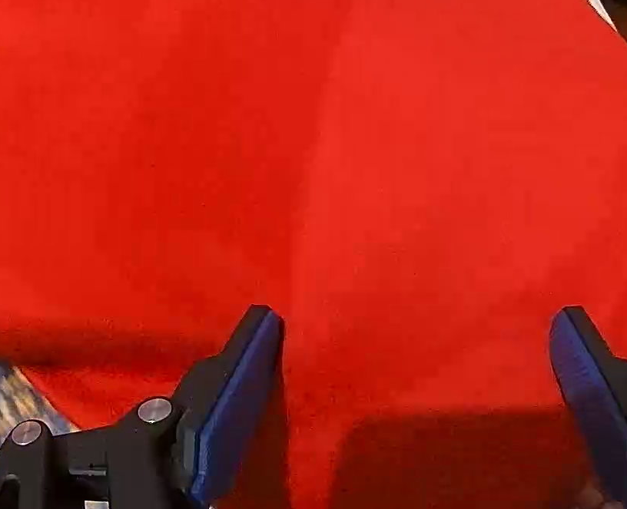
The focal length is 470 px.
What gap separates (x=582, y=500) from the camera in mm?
104

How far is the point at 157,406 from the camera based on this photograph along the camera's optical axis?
0.09 metres

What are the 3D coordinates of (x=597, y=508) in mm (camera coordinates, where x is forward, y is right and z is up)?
(103, 75, -76)

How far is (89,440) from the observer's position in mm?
79

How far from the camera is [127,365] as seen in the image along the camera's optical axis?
0.13 m

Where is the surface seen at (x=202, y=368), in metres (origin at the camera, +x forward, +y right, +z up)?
(0.096, -0.024, -0.024)

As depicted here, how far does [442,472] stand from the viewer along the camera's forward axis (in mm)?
110

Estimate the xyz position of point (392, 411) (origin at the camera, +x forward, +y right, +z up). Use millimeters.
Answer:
(114, 18, -40)

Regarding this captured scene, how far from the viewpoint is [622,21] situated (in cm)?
86.1

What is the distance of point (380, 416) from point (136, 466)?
0.06 metres

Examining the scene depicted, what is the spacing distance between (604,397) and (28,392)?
6.95 inches

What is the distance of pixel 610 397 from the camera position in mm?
73

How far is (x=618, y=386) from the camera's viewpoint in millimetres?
74

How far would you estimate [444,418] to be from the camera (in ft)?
0.37

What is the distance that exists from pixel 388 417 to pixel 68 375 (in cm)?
9.4
